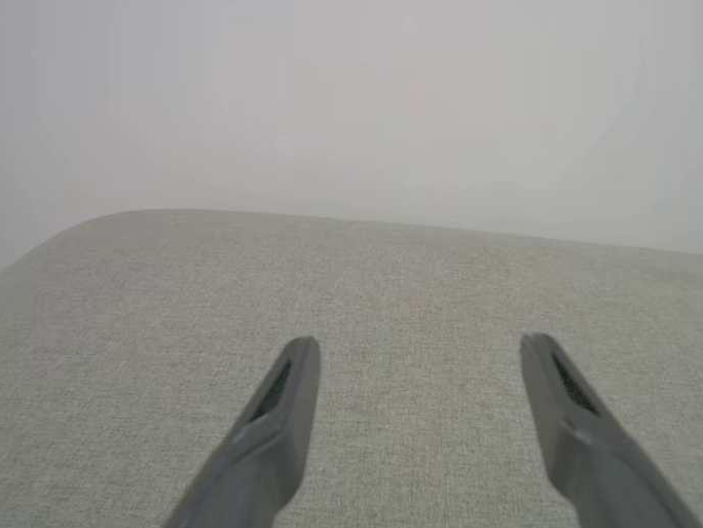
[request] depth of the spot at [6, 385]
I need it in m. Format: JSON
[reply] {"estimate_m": 0.316}
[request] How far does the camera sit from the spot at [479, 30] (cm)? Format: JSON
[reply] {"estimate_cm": 58.7}
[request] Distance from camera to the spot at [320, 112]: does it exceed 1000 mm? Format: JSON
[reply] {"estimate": false}
